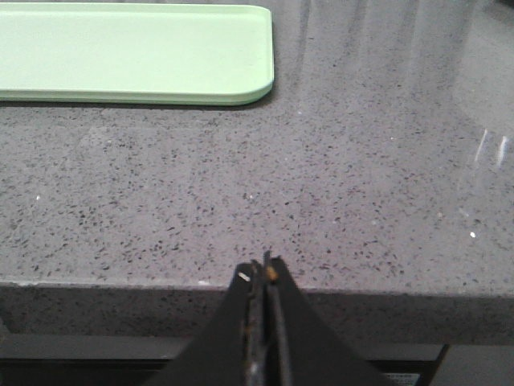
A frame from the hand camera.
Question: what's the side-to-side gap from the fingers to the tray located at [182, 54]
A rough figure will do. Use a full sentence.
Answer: In the left-right direction, the tray located at [182, 54] is displaced from the claw by 8 centimetres to the left.

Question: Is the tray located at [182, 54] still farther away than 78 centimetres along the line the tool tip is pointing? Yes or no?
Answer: no

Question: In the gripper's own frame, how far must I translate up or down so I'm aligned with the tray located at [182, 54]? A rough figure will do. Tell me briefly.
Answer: It's 5 centimetres up in the gripper's frame.

